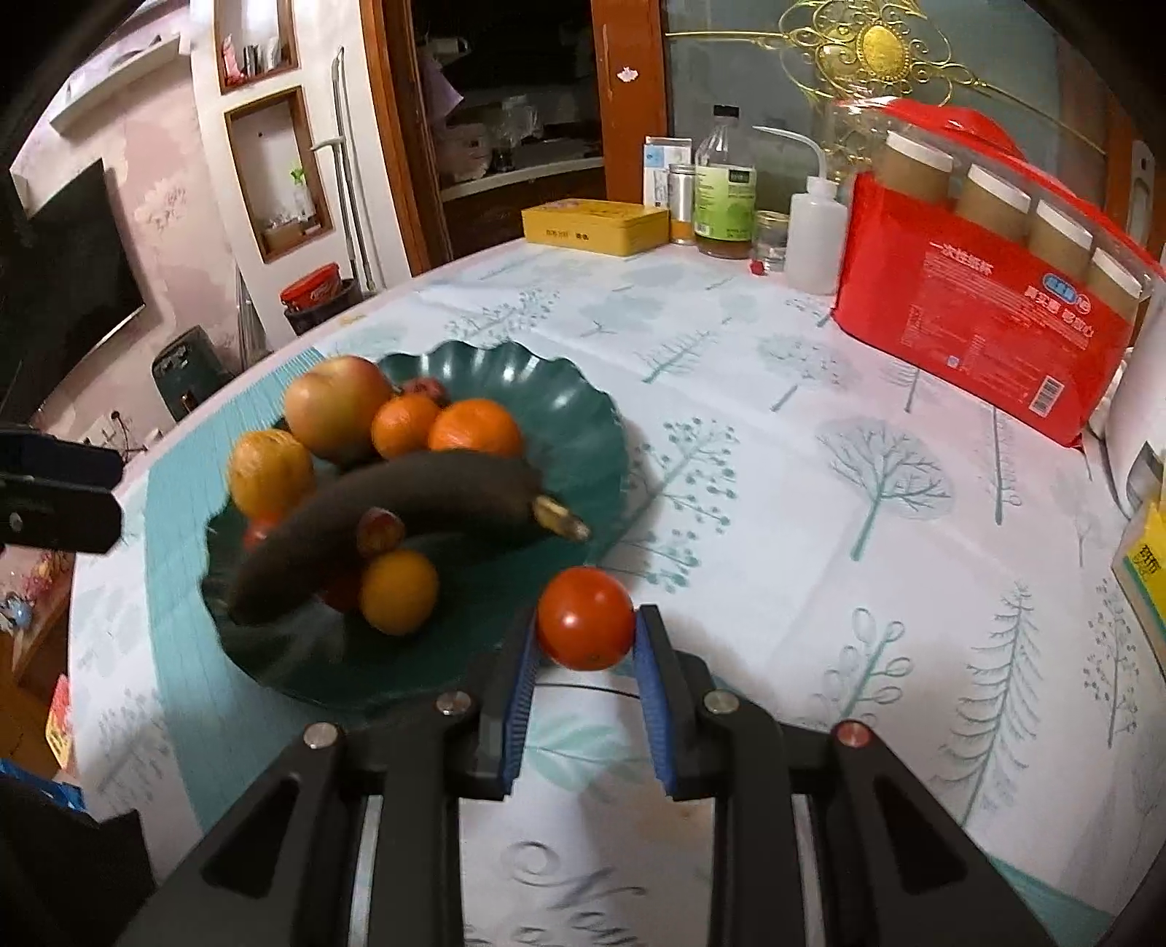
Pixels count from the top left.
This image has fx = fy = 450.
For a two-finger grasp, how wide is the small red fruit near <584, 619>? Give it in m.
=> 0.026 m.
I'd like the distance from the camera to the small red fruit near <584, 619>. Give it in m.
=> 0.112 m.
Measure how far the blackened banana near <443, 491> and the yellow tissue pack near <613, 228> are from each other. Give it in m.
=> 0.433 m.
